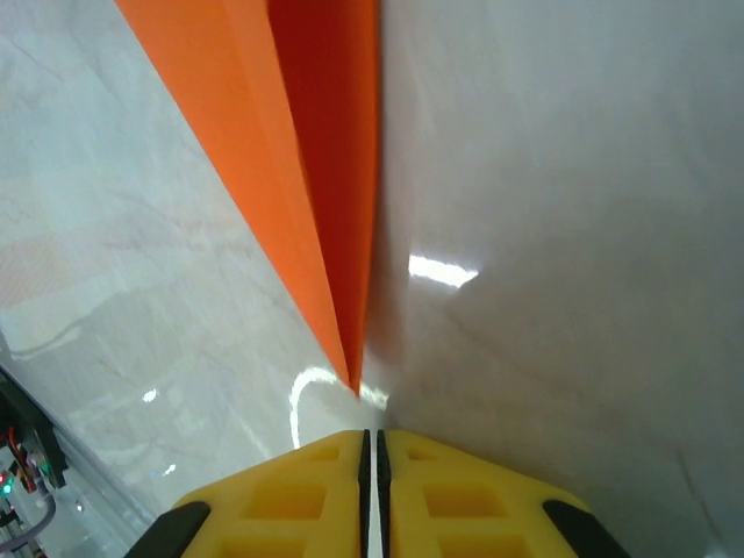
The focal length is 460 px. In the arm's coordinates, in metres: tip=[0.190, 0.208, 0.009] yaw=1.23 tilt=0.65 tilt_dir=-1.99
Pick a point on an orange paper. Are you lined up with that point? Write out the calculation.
Orange paper: at (272, 80)
Spot straight below the gripper: (382, 444)
Error right in the image ≈ -0.008 m
Error up in the image ≈ 0.069 m
Image right, in the arm's axes = (cos(yaw), sin(yaw)) = (cos(1.23), sin(1.23)) = (0.334, 0.942)
Image up, in the arm's axes = (-sin(yaw), cos(yaw)) = (-0.942, 0.334)
Move = error right × image right + error up × image up = -0.008 × (0.334, 0.942) + 0.069 × (-0.942, 0.334) = (-0.068, 0.016) m
New position = tip + move = (0.190, 0.208) + (-0.068, 0.016) = (0.122, 0.224) m
Length of the move = √((-0.068)² + 0.016²) = 0.070 m
Lined up (within 0.02 m)? 0.070 ≥ 0.02, so no
